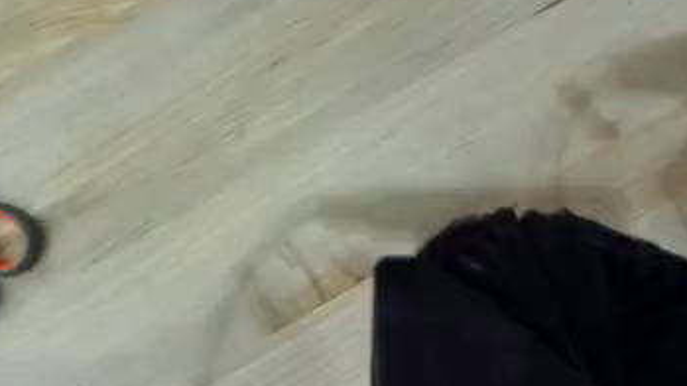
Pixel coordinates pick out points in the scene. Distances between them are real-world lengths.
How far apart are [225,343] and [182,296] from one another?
0.04m

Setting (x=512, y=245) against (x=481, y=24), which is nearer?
(x=512, y=245)

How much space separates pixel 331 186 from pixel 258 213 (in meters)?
0.05

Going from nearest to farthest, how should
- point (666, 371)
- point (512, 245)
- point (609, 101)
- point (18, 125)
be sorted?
1. point (666, 371)
2. point (512, 245)
3. point (609, 101)
4. point (18, 125)

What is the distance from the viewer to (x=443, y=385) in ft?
0.44

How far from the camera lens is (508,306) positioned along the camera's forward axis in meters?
0.16

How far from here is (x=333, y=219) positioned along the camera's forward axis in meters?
0.44

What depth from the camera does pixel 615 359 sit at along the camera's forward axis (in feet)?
0.46

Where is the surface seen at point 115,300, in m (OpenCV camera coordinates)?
(-0.141, 0.066, 0.446)

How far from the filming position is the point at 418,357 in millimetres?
140

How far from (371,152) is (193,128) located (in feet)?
0.37

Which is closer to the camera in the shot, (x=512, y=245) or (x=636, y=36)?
(x=512, y=245)

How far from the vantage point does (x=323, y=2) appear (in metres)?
0.45

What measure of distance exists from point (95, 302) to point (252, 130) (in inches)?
5.66

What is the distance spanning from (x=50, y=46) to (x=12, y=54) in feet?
0.09

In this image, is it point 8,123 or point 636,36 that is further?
point 8,123

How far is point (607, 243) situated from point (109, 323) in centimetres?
34.8

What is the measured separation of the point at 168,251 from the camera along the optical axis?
0.45 metres

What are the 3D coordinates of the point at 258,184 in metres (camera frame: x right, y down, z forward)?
(-0.052, -0.006, 0.444)

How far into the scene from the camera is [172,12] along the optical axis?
1.523 ft

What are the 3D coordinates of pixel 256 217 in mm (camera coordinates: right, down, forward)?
(-53, 15, 442)

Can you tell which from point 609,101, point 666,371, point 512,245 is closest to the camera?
point 666,371

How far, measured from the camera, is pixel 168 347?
439 mm
